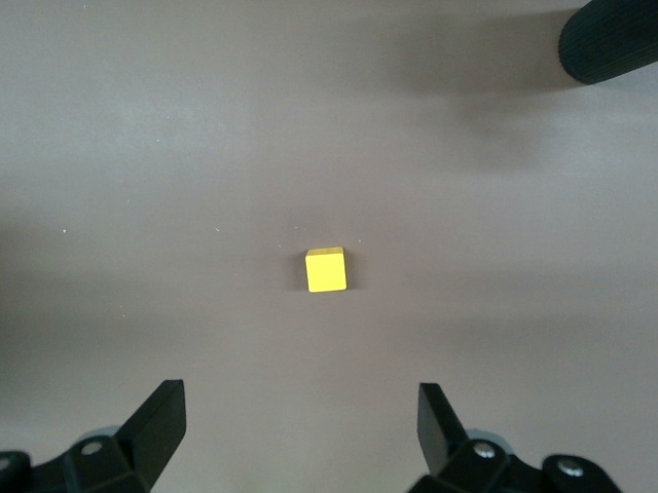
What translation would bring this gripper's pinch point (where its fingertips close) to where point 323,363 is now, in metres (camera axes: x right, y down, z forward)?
(-0.001, 0.112, 0.428)

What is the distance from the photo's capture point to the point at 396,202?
54.8cm

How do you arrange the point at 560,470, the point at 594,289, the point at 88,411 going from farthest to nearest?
the point at 88,411, the point at 594,289, the point at 560,470

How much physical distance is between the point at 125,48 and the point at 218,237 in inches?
10.84

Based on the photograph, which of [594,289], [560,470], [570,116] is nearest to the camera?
[560,470]

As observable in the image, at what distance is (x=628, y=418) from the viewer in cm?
59.7

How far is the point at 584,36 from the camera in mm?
451

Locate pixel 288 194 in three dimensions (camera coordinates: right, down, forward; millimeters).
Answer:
(-59, -74, 548)

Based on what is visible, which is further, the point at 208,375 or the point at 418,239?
the point at 208,375

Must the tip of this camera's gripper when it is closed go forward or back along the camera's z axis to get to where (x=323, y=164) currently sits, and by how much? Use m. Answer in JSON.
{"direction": "forward", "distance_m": 0.376}

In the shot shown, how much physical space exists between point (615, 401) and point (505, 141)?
0.426 m

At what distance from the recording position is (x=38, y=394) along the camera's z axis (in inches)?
24.05

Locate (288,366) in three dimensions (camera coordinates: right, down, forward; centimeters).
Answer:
(-6.5, 17.7, 59.4)

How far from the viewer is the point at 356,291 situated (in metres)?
0.571

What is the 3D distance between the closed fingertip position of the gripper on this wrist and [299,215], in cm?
40.5

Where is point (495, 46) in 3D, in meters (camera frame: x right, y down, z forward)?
(0.211, -0.261, 0.510)

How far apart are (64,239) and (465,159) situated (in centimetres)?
57.5

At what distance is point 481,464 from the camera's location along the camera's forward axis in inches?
3.89

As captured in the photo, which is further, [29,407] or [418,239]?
[29,407]

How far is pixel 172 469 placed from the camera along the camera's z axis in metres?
0.631

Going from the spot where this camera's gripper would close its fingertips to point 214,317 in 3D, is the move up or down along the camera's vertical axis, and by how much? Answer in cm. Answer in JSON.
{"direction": "down", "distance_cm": 4.3}

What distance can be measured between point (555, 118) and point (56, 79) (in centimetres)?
66.9

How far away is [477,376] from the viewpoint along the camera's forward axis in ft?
1.937

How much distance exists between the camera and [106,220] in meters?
0.560

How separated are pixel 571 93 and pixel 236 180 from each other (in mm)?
459

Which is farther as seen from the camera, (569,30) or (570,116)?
(570,116)

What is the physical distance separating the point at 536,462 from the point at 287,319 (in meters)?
0.447
